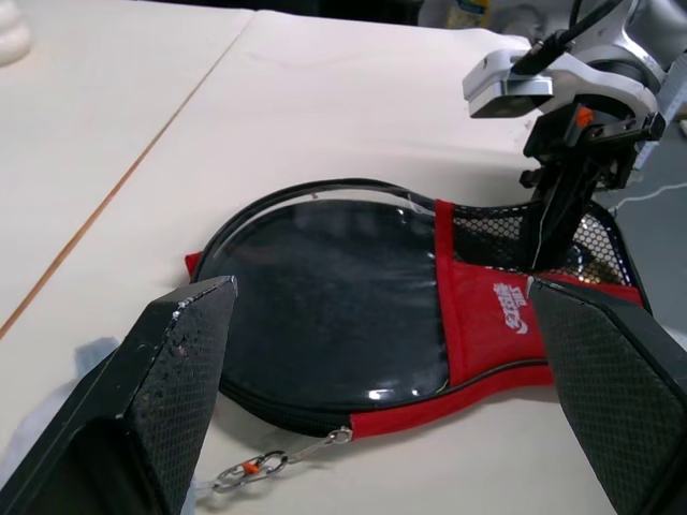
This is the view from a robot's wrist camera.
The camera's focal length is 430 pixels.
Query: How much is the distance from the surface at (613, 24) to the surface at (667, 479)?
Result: 290 millimetres.
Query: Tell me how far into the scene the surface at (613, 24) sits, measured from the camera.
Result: 256 millimetres.
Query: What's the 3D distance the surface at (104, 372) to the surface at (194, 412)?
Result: 19 millimetres.
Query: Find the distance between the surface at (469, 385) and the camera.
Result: 214 millimetres.
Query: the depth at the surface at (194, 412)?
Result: 75 millimetres.
